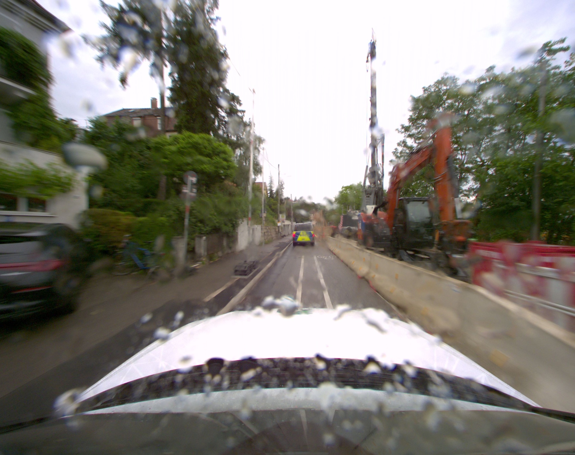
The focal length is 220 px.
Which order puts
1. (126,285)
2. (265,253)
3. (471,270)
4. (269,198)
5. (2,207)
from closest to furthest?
(471,270) < (126,285) < (2,207) < (265,253) < (269,198)

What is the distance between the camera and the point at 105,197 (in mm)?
9926

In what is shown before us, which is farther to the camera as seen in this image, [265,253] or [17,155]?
[265,253]

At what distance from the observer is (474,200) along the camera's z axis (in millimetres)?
13404

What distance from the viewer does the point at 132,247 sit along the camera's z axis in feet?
19.2

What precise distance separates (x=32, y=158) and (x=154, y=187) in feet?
19.1

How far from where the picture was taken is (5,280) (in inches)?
104

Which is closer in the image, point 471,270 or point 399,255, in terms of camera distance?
point 471,270

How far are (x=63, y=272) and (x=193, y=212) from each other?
5.36m

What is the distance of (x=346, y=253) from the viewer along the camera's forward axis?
32.0 ft

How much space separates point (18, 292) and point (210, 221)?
6016 millimetres

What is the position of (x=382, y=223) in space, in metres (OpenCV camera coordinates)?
(3.49, -0.12, 8.27)

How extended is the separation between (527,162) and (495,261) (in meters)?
12.3

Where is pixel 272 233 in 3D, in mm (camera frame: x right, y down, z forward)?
(-2305, 820, 25670)

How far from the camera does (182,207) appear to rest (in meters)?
8.25

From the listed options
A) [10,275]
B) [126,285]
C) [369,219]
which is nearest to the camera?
[10,275]

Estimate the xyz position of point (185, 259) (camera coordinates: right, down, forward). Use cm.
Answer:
(-316, 98, 641)

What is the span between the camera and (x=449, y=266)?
16.6 feet

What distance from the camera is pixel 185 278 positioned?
237 inches

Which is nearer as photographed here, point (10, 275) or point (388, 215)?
point (10, 275)

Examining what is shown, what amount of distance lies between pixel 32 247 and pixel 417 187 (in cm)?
3252

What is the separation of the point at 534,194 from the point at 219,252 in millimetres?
16770

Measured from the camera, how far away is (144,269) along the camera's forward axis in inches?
236
